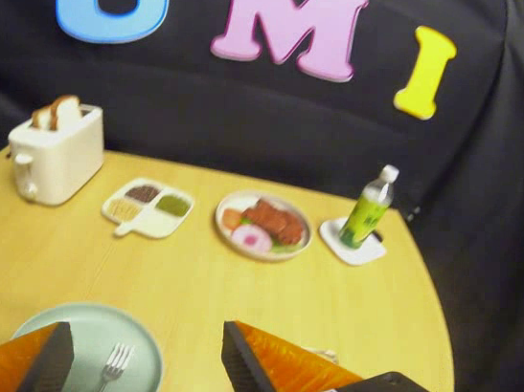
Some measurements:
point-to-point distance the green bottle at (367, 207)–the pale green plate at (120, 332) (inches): 19
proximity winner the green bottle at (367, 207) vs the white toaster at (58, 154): white toaster
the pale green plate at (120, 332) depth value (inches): 14
